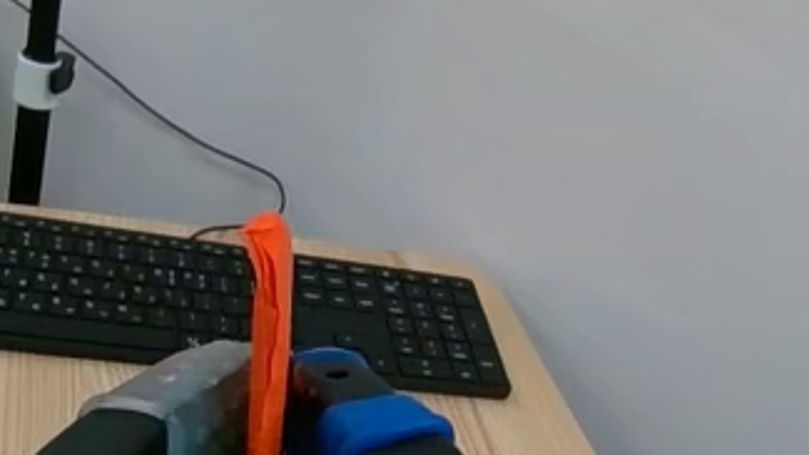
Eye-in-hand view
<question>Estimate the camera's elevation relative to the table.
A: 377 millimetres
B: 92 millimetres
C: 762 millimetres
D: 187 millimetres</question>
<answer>A</answer>
